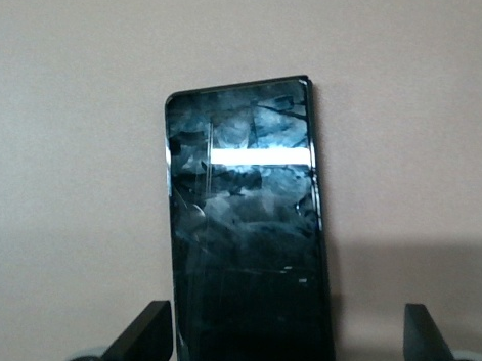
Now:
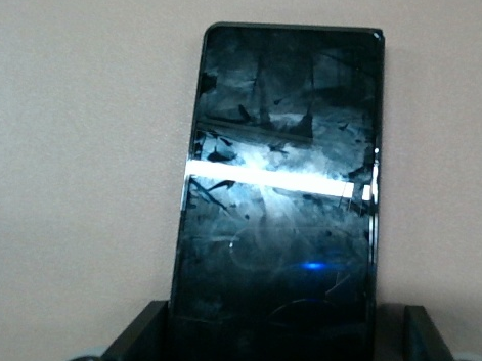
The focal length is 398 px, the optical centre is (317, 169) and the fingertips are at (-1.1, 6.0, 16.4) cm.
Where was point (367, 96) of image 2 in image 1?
[301, 137]
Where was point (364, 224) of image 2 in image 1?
[312, 244]
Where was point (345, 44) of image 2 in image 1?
[277, 94]
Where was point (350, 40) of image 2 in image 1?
[281, 90]
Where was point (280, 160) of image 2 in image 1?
[239, 201]
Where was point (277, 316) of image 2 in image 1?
[257, 323]
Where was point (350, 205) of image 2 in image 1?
[298, 230]
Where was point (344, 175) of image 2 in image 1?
[290, 206]
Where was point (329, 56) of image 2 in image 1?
[265, 108]
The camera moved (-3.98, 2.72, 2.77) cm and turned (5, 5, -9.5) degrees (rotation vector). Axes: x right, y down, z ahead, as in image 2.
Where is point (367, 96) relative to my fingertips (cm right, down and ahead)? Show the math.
Same point in image 1: (301, 137)
Lens distortion: small
With the camera's turn undone = (301, 137) rotated by (-5, -5, 9.5) degrees = (269, 166)
Disparity in x = 269 - 367 = -98 px
Pixels from centre = 269 - 317 = -48 px
Depth = (focal length * move right - pixels from centre * move ahead) / disparity = (398 * (-3.98) - (-48) * 2.77) / (-98) = (-1584.04 - (-132.96)) / (-98) = -1451.08 / (-98) = 14.8 cm
Right of the camera = (x - centre x) * depth / focal length = (367 - 317) * 14.8 / 398 = 1.9 cm
Down from the camera = (y - centre y) * depth / focal length = (96 - 169) * 14.8 / 398 = -2.7 cm
From the fingertips = (right, down, depth) - fingertips = (1.9, -2.7, 14.8) - (-1.1, 6.0, 16.4) = (3.0, -8.7, -1.6) cm
Between the fingers? no
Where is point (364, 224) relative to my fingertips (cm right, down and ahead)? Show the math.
Same point in image 1: (312, 244)
Lens distortion: small
With the camera's turn undone = (312, 244) rotated by (-5, -5, 9.5) degrees = (261, 276)
Disparity in x = 261 - 364 = -103 px
Pixels from centre = 261 - 317 = -56 px
Depth = (focal length * move right - pixels from centre * move ahead) / disparity = (398 * (-3.98) - (-56) * 2.77) / (-103) = (-1584.04 - (-155.12)) / (-103) = -1428.92 / (-103) = 13.9 cm
Right of the camera = (x - centre x) * depth / focal length = (364 - 317) * 13.9 / 398 = 1.6 cm
Down from the camera = (y - centre y) * depth / focal length = (224 - 169) * 13.9 / 398 = 1.9 cm
From the fingertips = (right, down, depth) - fingertips = (1.6, 1.9, 13.9) - (-1.1, 6.0, 16.4) = (2.7, -4.1, -2.5) cm
Between the fingers? no
